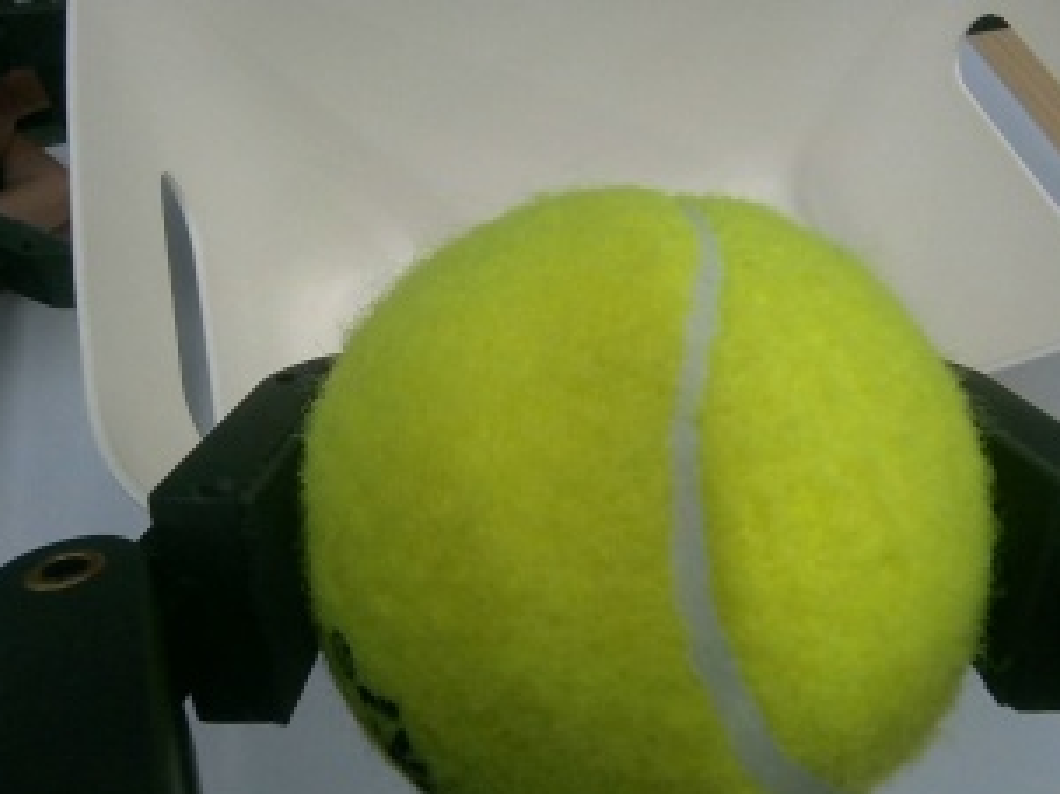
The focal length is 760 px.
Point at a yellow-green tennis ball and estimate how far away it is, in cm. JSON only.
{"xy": [648, 505], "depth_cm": 5.6}
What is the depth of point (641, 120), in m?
0.303
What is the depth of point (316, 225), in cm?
28.3
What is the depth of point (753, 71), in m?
0.298
